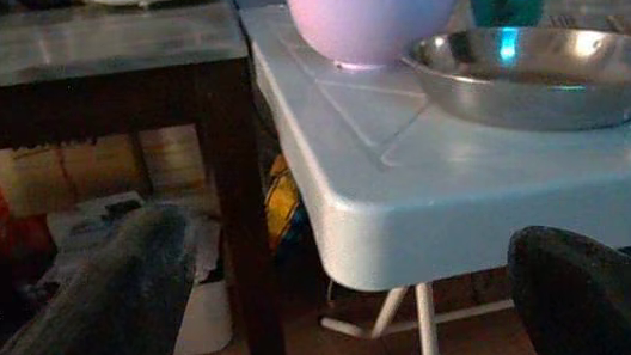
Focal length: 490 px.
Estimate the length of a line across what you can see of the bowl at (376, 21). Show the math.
Actual span: about 12.3 cm
Endpoints: (297, 28), (449, 16)
Span in the image = sqrt((449 - 297)^2 + (28 - 16)^2) = 152 px
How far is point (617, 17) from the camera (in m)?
0.530
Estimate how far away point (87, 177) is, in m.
1.108
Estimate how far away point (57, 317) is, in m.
0.064
